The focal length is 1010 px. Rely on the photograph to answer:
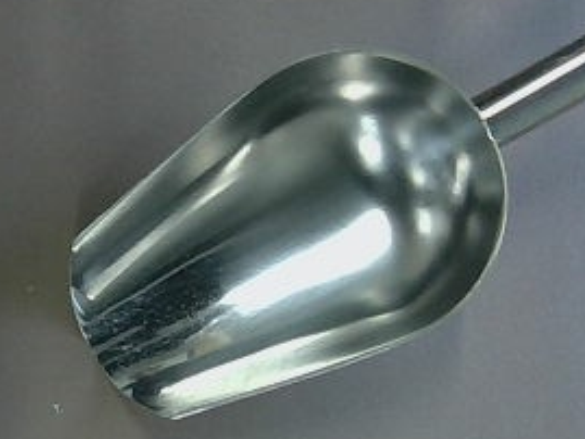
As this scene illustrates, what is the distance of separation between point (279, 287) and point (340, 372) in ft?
0.143

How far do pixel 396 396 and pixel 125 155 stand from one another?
0.428 feet

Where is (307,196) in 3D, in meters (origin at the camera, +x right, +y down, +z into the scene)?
(0.005, -0.007, 0.343)

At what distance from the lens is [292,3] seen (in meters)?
0.381

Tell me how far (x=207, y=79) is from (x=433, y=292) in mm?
113

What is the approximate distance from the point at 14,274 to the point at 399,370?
0.465ft

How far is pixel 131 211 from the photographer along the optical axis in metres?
0.334

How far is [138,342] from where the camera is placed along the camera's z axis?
0.339 m

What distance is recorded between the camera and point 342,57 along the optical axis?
0.336 m

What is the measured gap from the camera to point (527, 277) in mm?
378

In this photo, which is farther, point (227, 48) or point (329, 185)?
point (227, 48)

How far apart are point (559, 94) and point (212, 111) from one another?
0.117 m

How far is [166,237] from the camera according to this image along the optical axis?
13.23 inches

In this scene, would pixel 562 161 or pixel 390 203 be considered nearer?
pixel 390 203

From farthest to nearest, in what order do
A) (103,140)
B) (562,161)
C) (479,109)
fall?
(562,161) → (103,140) → (479,109)

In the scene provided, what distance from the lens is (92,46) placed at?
36.6cm

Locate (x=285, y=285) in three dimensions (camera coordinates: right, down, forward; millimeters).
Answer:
(-2, 22, 341)

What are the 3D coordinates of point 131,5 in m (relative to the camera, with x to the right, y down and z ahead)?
(-0.059, -0.078, 0.371)

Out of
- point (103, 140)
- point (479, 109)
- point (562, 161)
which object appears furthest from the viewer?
point (562, 161)

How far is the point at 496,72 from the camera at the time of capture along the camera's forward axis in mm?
389

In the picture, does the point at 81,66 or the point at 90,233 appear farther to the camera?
the point at 81,66

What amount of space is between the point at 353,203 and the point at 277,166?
0.029 metres

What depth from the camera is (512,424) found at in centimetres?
36.8
